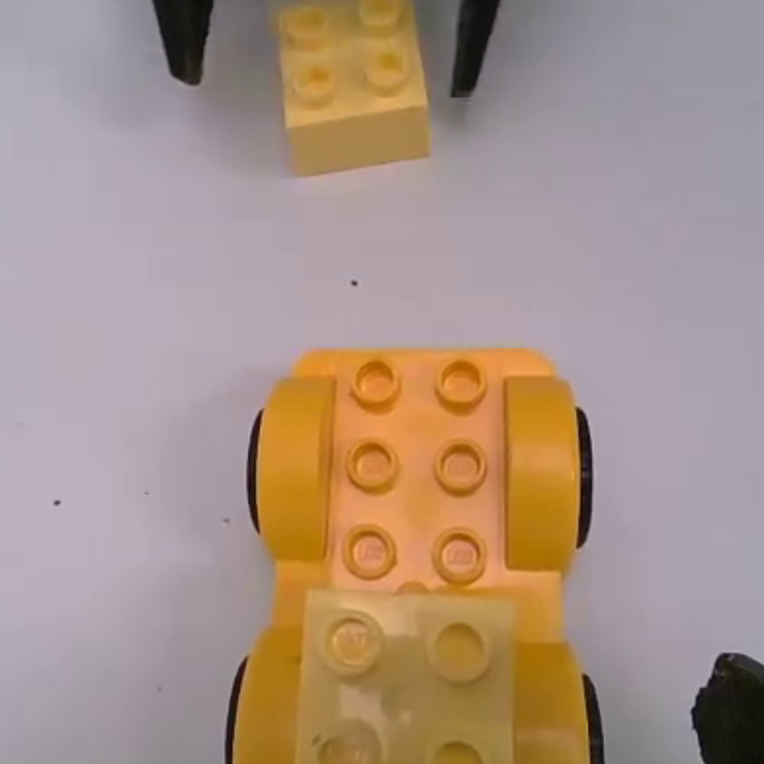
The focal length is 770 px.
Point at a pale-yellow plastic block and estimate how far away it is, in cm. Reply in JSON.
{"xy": [352, 67], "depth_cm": 17.8}
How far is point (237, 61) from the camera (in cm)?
20.5
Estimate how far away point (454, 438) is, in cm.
14.0
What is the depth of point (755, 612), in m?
0.145
